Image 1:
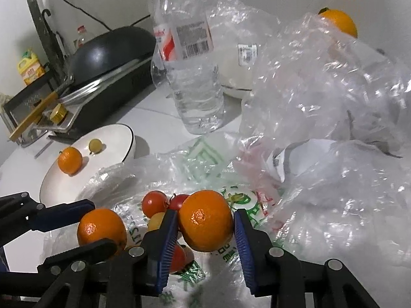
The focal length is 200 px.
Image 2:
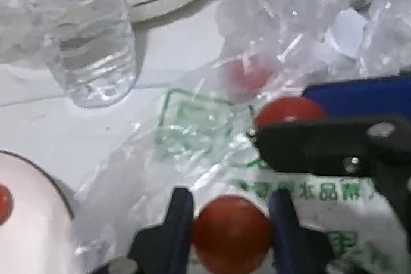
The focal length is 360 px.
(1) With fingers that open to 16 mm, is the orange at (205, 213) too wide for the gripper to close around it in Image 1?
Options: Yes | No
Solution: Yes
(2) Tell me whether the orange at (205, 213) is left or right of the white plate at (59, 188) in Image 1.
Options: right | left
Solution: right
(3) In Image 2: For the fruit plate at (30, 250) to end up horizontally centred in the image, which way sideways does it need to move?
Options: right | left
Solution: right
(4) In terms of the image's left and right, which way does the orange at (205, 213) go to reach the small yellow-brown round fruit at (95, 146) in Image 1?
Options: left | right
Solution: left
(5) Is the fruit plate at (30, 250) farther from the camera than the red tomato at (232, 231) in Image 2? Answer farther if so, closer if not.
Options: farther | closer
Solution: farther
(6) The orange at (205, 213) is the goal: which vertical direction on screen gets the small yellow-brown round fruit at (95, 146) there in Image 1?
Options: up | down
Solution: down
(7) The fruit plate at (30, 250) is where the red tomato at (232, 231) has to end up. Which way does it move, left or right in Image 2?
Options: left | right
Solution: left
